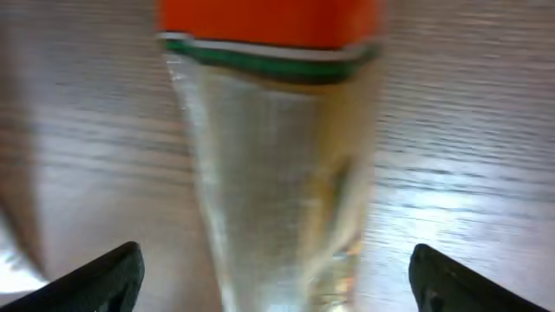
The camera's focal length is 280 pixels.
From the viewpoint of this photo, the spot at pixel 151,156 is 0.15 m away.
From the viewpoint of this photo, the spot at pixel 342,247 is 0.15 m away.
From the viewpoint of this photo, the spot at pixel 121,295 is 0.08 m away.
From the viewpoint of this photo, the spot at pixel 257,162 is 0.13 m away.
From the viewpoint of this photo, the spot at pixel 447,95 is 0.11 m away.
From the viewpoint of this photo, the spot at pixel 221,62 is 0.11 m away.
